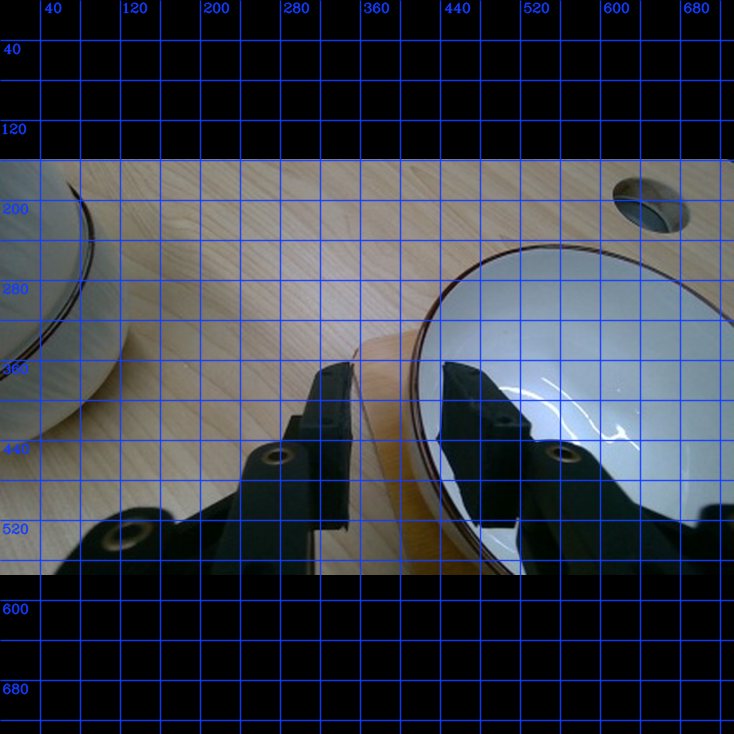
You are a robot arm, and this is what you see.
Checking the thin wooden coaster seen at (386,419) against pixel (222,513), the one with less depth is pixel (222,513).
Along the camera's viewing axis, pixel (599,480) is 6 centimetres out.
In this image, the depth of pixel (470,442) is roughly 8 centimetres.
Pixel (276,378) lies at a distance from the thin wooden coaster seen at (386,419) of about 6 centimetres.
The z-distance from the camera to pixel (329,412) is 8 centimetres.
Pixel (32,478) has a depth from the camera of 15 centimetres.
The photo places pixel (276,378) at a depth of 18 centimetres.
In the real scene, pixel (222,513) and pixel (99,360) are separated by 10 centimetres, point to point.
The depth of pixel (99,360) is 13 centimetres.
